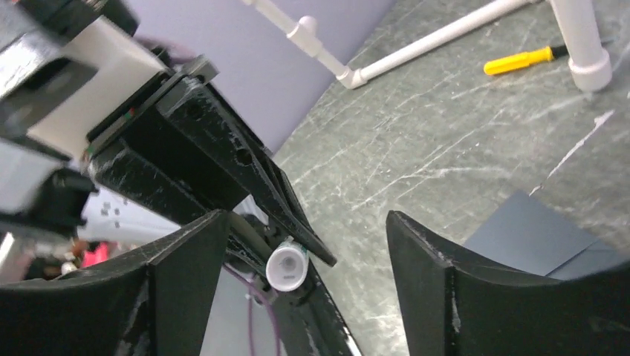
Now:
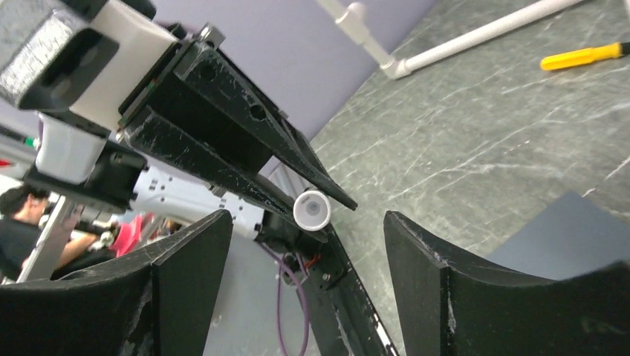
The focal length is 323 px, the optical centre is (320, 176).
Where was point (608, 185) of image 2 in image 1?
[551, 182]
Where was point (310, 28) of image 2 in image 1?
[264, 43]
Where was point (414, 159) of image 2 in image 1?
[375, 168]
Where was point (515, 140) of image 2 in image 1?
[467, 143]
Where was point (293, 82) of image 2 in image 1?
[252, 97]
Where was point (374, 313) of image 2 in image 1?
[344, 326]
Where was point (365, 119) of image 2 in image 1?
[325, 130]
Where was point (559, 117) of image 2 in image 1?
[503, 119]
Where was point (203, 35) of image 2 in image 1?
moved
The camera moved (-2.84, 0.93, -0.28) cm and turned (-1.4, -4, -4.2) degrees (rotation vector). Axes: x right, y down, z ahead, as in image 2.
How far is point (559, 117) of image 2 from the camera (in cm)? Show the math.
In image 1: (503, 119)
Lens distortion: small
With the camera's turn undone = (503, 119) rotated by (1.4, 4, 4.2) degrees = (539, 123)
Disparity in x = 539 - 559 = -20 px
Pixels from centre = 539 - 320 = 219 px
Depth = (focal length * move right - pixels from centre * move ahead) / disparity = (323 * (-2.84) - 219 * (-0.28)) / (-20) = (-917.32 - (-61.32)) / (-20) = -856 / (-20) = 42.8 cm
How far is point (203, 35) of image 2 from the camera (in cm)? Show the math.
In image 1: it moved, so can't triangulate
Depth: about 17.0 cm
